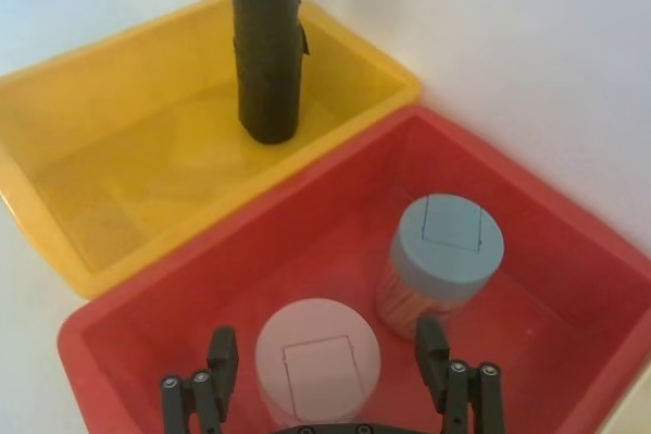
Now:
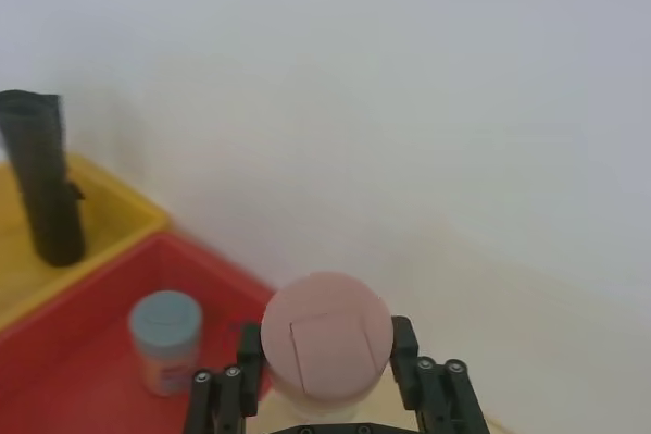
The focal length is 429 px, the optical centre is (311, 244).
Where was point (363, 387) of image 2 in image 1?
moved
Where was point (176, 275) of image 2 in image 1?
[425, 172]
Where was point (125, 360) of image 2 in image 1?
[352, 279]
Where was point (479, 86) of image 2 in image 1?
out of view
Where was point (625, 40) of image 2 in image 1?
out of view
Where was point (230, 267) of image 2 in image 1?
[521, 168]
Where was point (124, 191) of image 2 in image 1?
[359, 45]
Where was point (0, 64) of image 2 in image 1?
out of view
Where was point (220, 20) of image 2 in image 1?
out of view
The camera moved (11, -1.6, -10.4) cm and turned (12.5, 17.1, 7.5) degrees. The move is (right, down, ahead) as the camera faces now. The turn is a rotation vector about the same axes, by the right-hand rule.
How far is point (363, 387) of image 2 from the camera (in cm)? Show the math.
Match in image 1: it moved, so can't triangulate
Depth by eye ~ 15.3 cm
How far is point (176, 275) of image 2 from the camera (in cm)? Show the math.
Match in image 1: (425, 172)
Lens distortion: small
With the camera's turn undone = (425, 172) rotated by (-12.5, -17.1, -7.5) degrees = (290, 262)
Shift in x = 290 - 176 = 114 px
Pixels from centre = 290 - 311 = -21 px
Depth = (focal length * move right - pixels from centre * move ahead) / shift = (429 * 11 - (-21) * (-10.4)) / 114 = (4719 - 218.4) / 114 = 4500.6 / 114 = 39.5 cm
